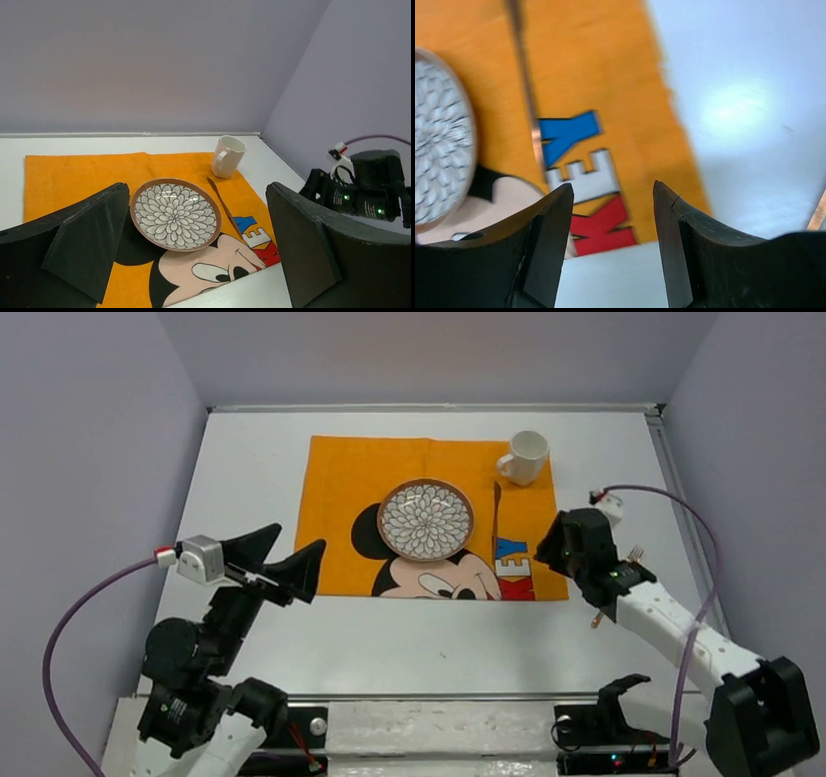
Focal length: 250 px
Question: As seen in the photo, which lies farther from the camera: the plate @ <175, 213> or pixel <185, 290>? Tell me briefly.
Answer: The plate @ <175, 213>, by depth.

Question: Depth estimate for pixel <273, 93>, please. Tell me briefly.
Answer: Close to 1019 mm.

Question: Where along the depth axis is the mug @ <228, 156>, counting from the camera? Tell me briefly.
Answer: 698 mm.

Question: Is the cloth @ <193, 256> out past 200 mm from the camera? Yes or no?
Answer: Yes

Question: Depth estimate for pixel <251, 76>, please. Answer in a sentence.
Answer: I'd say 906 mm.

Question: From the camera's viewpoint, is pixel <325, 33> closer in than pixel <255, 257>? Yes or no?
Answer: No

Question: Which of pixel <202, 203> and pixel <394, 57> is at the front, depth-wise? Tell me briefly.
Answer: Pixel <202, 203>.

